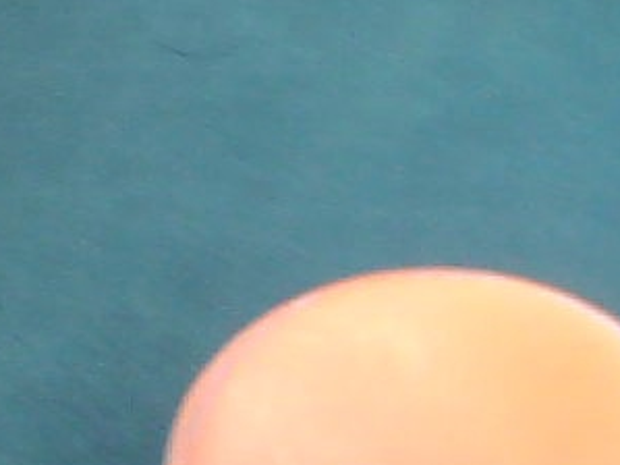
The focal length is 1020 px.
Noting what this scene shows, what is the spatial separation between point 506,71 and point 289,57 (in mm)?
106

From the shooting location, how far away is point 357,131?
469mm

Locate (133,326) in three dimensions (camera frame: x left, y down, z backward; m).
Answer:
(0.065, 0.036, -0.393)

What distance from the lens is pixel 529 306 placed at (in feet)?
0.308

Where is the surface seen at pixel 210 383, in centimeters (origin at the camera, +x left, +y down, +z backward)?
(0.9, 1.3, -9.1)

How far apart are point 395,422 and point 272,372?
0.040 ft

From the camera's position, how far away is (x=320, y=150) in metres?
0.460

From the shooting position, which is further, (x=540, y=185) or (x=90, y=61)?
(x=90, y=61)

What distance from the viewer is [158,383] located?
0.373 metres

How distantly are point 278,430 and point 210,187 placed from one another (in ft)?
1.200

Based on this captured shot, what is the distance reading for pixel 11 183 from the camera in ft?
1.489

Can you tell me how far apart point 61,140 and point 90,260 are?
0.079 m

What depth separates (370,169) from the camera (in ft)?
1.475

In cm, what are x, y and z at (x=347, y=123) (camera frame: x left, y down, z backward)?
(-1.7, -5.0, -47.3)

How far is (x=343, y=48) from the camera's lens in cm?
51.5

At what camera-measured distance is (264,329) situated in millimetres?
96

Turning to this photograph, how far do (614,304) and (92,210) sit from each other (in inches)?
8.53

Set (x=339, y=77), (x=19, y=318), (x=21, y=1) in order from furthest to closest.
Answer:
(x=21, y=1) > (x=339, y=77) > (x=19, y=318)

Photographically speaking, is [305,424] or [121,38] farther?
[121,38]

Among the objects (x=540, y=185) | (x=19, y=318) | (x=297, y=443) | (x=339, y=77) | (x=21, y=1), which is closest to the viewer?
(x=297, y=443)

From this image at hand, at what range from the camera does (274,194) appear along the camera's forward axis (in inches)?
17.37
